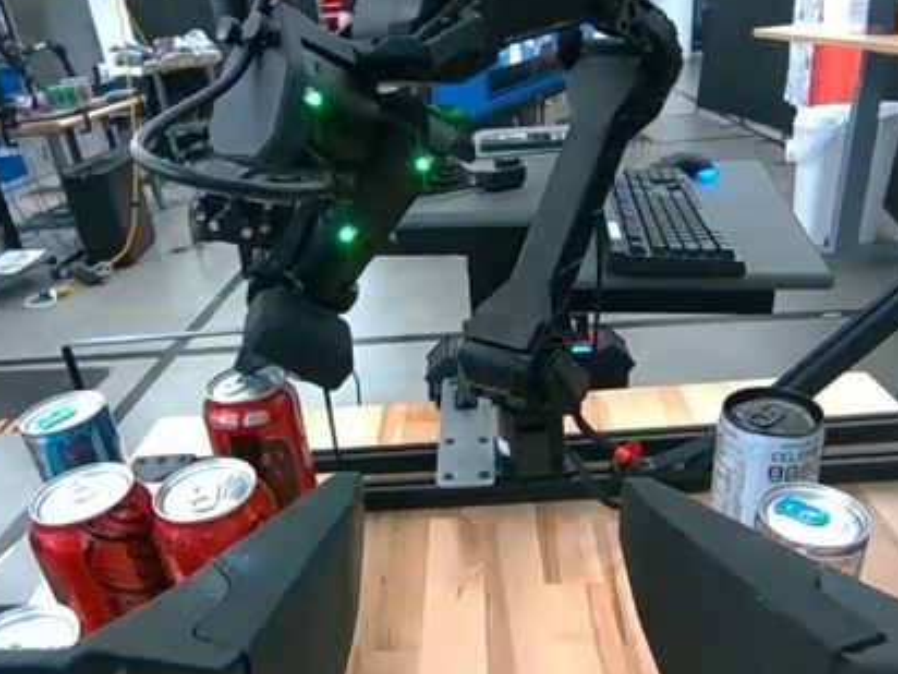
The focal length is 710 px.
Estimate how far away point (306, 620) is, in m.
0.073
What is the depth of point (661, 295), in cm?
85.5
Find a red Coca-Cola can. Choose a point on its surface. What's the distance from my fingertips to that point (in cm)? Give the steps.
Where the fingertips would meet: at (494, 505), depth ≈ 11.0 cm
Red Coca-Cola can: at (256, 426), depth ≈ 46.3 cm
Ahead = object depth − fingertip depth = 46.3 − 11.0 = 35.3 cm
Right of the fingertips ≈ -12.3 cm
Down from the fingertips ≈ 1.0 cm
Distance = √(ahead² + right² + down²) = √(35.3² + (-12.3)² + 1.0²) = 37.4 cm
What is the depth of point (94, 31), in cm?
494.4
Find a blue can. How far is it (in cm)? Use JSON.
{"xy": [66, 428], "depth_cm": 42.9}
